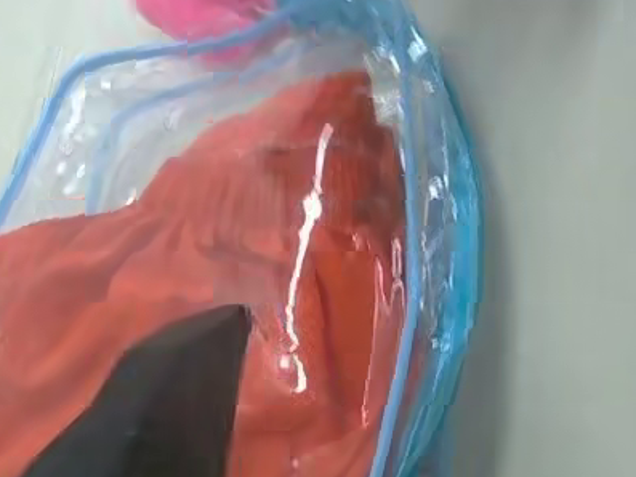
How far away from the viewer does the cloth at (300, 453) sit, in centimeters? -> 16.1 cm
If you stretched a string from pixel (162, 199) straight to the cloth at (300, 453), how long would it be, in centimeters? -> 11.1 cm
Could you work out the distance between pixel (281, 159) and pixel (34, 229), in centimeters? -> 10.0 cm
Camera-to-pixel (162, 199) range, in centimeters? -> 23.2 cm
